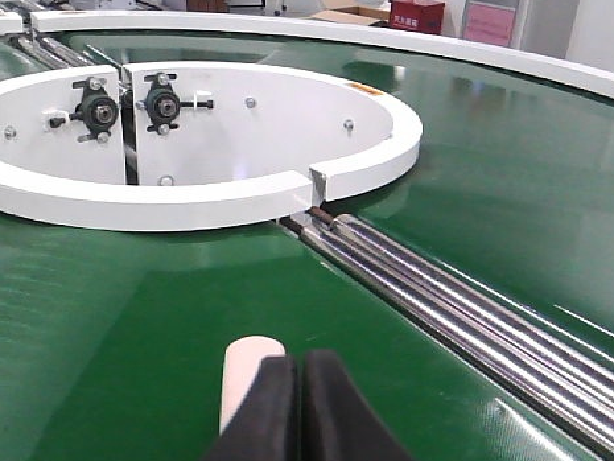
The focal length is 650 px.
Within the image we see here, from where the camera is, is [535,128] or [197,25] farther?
[197,25]

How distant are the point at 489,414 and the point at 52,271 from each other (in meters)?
0.385

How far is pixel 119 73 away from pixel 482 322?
0.788 metres

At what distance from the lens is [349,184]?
745mm

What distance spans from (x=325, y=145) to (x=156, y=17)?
753 millimetres

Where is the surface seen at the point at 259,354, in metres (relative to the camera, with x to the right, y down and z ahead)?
(-0.029, 0.077, 0.404)

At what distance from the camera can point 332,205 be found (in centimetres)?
75.5

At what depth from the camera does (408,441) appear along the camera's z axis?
0.425 metres

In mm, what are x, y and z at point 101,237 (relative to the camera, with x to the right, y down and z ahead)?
(-201, 6, 636)

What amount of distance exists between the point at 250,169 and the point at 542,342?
73.7 cm

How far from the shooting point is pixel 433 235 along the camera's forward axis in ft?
2.317

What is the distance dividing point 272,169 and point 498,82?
1.753 feet

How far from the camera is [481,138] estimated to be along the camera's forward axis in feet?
3.352

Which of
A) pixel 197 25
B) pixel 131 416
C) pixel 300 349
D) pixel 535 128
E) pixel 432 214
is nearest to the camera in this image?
pixel 131 416

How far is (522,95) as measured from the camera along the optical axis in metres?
1.275

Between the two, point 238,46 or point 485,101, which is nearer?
point 485,101

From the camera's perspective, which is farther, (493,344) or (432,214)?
(432,214)

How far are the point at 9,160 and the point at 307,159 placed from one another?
0.473 metres

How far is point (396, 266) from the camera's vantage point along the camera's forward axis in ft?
2.085

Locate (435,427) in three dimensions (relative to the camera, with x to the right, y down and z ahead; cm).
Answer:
(8.5, 13.1, 43.9)

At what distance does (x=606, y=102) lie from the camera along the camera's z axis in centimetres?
126.1

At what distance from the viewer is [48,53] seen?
1.322 m

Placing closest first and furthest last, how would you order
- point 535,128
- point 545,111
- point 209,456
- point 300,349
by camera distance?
1. point 209,456
2. point 300,349
3. point 535,128
4. point 545,111
